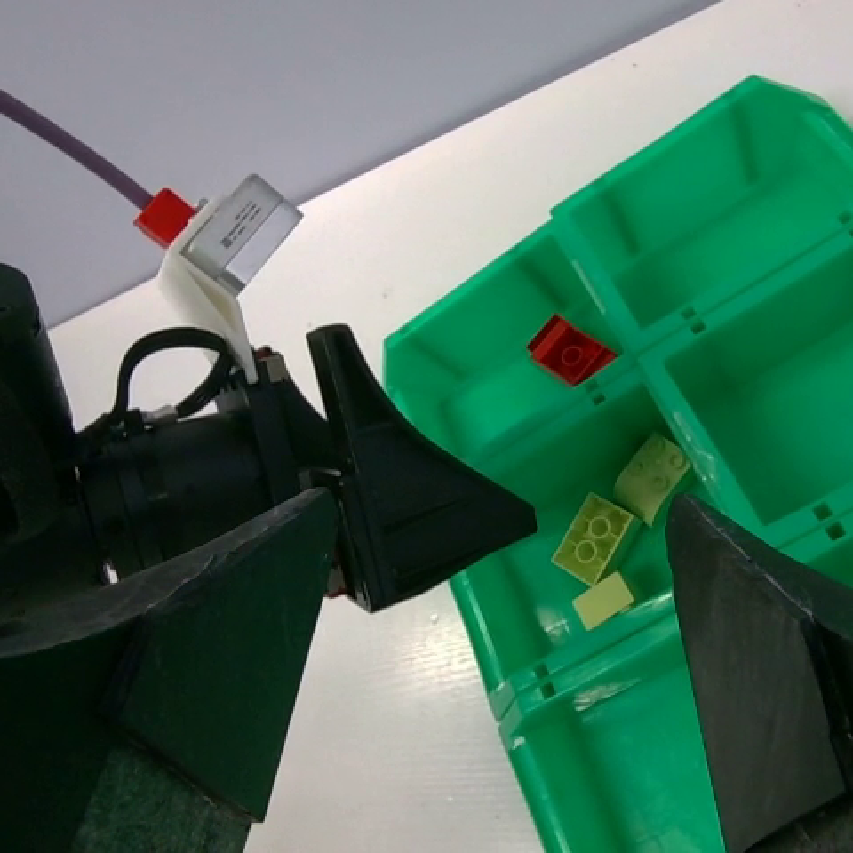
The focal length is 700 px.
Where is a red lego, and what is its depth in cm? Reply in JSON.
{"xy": [566, 350], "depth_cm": 42.8}
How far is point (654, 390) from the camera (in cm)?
35.3
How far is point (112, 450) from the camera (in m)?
0.22
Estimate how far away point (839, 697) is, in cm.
6.8
